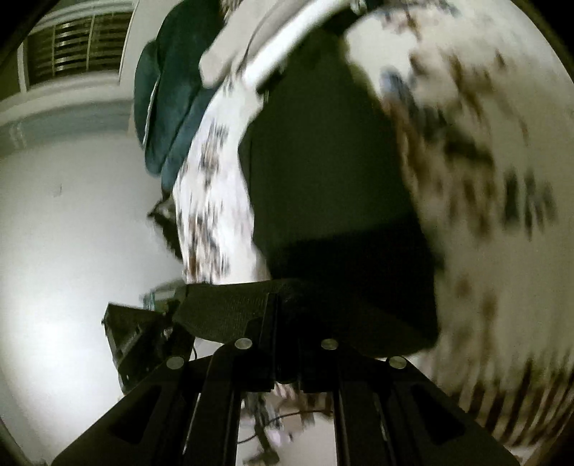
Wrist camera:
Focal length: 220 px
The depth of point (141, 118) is 671 millimetres.
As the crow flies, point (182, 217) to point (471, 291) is 992 millimetres.
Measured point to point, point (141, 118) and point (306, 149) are 868 millimetres apart.
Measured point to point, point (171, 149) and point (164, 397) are 986 millimetres apart.
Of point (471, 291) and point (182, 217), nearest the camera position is point (471, 291).
